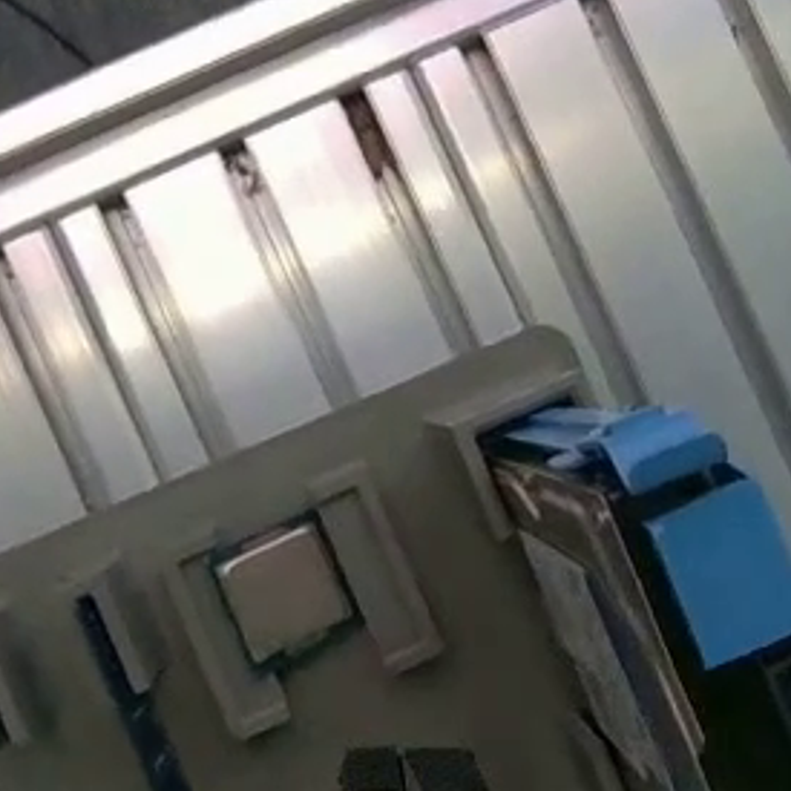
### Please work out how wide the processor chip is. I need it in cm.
About 3.2 cm.

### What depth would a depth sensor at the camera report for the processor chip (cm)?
About 32.4 cm.

